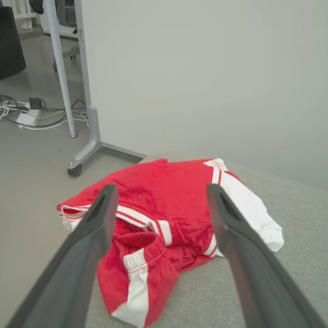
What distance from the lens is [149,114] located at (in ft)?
2.686

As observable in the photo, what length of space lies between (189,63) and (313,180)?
548mm

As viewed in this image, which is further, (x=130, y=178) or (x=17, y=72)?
(x=17, y=72)

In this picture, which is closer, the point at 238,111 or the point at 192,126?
the point at 238,111

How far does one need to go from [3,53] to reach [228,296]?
1.955 metres

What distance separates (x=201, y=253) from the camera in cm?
26.0

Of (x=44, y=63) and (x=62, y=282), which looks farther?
(x=44, y=63)

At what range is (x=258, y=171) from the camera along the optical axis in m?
0.450

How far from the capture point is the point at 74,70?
6.011 ft

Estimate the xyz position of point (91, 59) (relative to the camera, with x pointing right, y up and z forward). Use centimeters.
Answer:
(-25.0, 36.0, 77.7)

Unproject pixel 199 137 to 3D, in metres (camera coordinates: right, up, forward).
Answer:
(0.126, 0.093, 0.793)

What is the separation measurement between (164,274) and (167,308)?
0.192ft

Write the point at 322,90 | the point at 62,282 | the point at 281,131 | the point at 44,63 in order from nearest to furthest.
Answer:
the point at 62,282, the point at 322,90, the point at 281,131, the point at 44,63

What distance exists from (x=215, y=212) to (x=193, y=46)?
0.659 meters

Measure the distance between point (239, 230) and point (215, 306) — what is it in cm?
20.9

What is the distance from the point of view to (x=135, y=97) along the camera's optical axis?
0.799 m

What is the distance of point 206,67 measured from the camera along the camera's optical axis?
26.01 inches

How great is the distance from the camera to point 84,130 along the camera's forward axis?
1219 millimetres

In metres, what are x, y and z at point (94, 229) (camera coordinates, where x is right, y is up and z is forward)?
(-0.024, -0.023, 0.076)

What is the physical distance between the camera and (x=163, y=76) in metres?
0.720

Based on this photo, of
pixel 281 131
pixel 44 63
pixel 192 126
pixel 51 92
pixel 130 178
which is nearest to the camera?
pixel 130 178

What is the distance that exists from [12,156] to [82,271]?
3.784 ft

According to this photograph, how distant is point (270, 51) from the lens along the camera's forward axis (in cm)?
58.0
